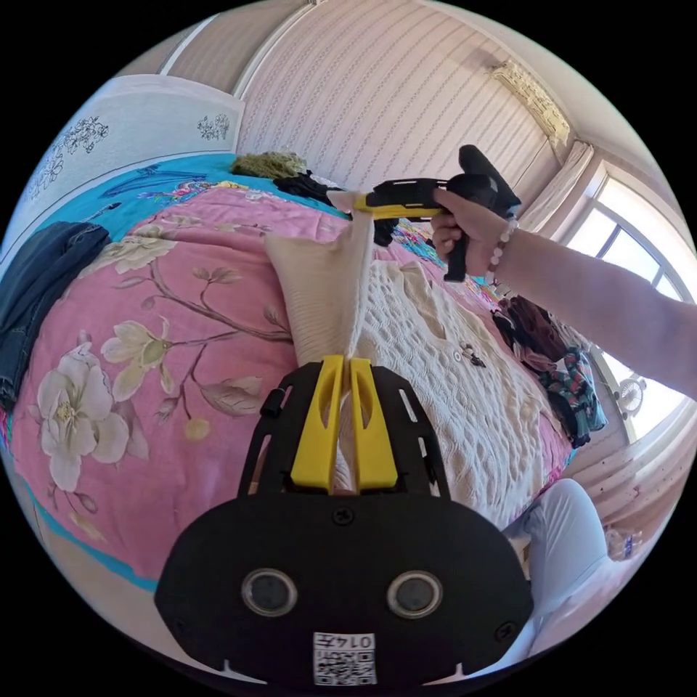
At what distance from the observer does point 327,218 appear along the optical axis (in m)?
0.503

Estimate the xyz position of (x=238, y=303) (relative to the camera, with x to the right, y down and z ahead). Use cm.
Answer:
(-11.4, -5.2, 18.3)

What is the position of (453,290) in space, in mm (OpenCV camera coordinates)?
(337, -214, 610)

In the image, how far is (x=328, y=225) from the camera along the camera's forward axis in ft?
1.477

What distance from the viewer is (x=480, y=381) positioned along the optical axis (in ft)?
1.053

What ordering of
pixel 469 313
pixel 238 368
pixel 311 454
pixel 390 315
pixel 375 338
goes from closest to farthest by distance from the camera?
pixel 311 454 → pixel 238 368 → pixel 375 338 → pixel 390 315 → pixel 469 313

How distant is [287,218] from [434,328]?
399 mm

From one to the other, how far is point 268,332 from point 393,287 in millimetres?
286

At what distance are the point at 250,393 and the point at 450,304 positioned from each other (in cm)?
51.3

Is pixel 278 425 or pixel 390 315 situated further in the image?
pixel 390 315

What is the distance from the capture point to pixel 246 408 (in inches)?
5.34

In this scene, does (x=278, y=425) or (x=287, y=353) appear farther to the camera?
(x=287, y=353)

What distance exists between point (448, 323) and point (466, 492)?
0.354 metres

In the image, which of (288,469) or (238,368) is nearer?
(288,469)

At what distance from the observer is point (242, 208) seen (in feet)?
1.136

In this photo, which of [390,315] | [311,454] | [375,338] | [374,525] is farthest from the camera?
[390,315]

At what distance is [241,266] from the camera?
0.222 m

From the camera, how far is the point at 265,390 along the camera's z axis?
0.152 m

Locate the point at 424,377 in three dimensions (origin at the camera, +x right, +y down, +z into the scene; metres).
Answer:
(0.091, 0.028, 0.247)

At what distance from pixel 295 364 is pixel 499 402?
35.8cm

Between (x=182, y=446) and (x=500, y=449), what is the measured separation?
34.8 cm

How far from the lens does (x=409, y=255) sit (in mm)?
613

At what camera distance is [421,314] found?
1.254 ft
